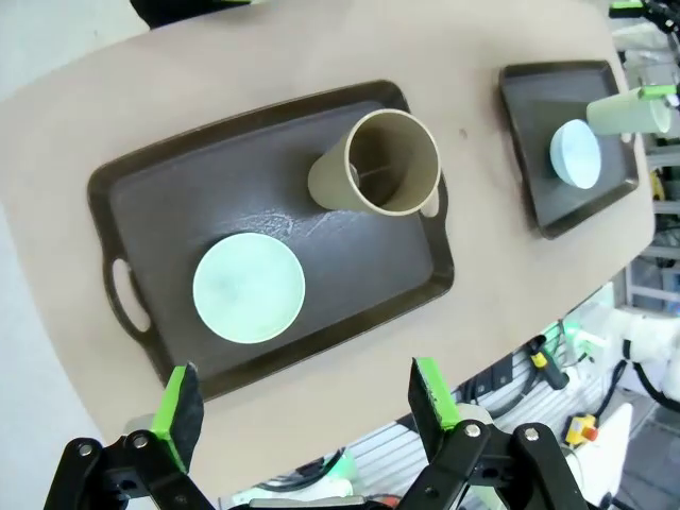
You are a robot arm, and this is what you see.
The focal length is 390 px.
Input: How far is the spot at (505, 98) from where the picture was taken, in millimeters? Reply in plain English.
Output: In this image, the depth of the spot at (505, 98) is roughly 505 mm.
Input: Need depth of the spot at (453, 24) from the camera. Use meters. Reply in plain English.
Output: The distance between the lens and the spot at (453, 24) is 0.496 m.
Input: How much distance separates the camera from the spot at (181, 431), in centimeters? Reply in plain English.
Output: From the lens, the spot at (181, 431) is about 10.9 cm away.
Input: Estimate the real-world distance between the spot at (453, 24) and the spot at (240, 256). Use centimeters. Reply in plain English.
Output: Straight-line distance, the spot at (453, 24) to the spot at (240, 256): 46.9 cm.
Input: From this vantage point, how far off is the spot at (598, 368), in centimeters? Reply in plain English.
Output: The estimated depth of the spot at (598, 368) from the camera is 80.3 cm.
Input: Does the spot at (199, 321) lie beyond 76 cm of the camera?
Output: no
